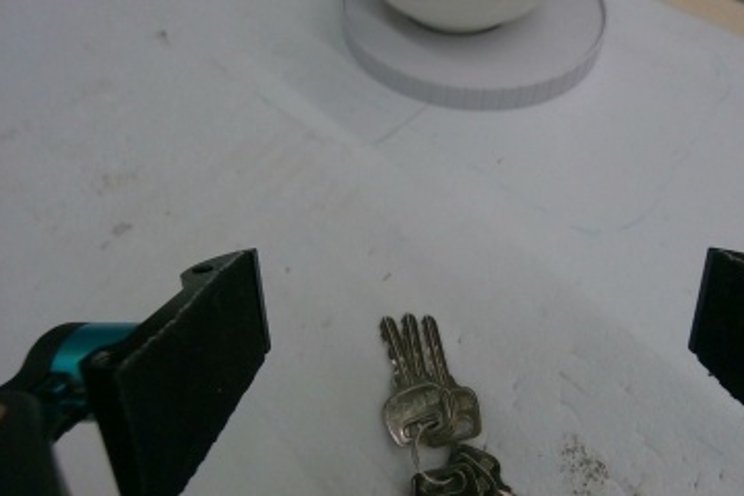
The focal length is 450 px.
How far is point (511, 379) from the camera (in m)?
0.181
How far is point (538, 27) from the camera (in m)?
0.271
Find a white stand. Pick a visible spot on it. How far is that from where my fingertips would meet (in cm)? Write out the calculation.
Where the fingertips would meet: at (464, 273), depth ≈ 11.2 cm
White stand: at (507, 67), depth ≈ 25.2 cm
Forward = object depth − fingertip depth = 25.2 − 11.2 = 14.0 cm
Right of the fingertips ≈ 3.5 cm
Down from the fingertips ≈ -10.8 cm
Straight-line distance = √(forward² + right² + down²) = √(14.0² + 3.5² + (-10.8)²) = 18.0 cm
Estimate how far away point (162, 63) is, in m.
0.267
